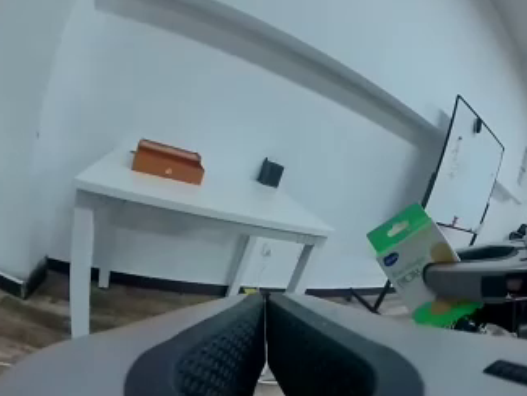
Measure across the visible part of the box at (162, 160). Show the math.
Real size ≈ 30.8 cm
Edge pixels: (134, 153), (204, 171)
Size in the image = √((204 - 134)² + (171 - 153)²) = 72 px
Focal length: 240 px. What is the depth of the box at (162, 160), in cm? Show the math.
Depth = focal length · real size / size in the image = 240 · 30.8 / 72 = 102.7 cm
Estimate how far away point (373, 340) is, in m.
0.066
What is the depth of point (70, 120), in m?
1.203
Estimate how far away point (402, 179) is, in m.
2.301
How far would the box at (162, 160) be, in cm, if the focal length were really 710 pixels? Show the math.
Depth = focal length · real size / size in the image = 710 · 30.8 / 72 = 303.7 cm
